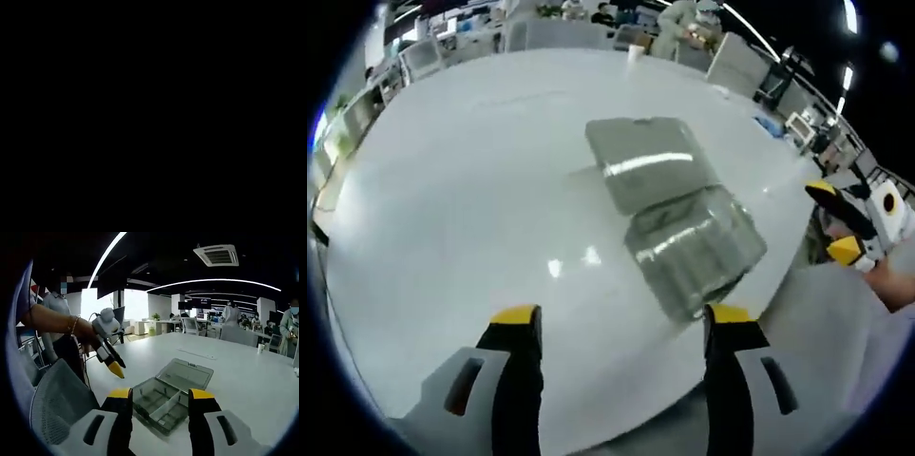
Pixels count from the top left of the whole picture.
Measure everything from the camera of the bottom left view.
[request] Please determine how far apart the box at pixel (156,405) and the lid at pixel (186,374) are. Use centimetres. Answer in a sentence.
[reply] The segment joining the box at pixel (156,405) and the lid at pixel (186,374) has a length of 13.9 centimetres.
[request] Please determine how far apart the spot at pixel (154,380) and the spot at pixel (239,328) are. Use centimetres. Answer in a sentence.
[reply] The segment joining the spot at pixel (154,380) and the spot at pixel (239,328) has a length of 112.8 centimetres.
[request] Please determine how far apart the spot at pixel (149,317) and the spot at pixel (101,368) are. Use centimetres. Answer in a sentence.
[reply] The segment joining the spot at pixel (149,317) and the spot at pixel (101,368) has a length of 514.9 centimetres.
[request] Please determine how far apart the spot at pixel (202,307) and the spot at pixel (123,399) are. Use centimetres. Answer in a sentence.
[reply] The segment joining the spot at pixel (202,307) and the spot at pixel (123,399) has a length of 304.7 centimetres.
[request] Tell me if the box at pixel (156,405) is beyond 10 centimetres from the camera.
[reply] Yes
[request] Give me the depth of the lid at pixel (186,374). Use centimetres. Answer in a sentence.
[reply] Relative to the camera, the lid at pixel (186,374) sits at a depth of 30.7 centimetres.
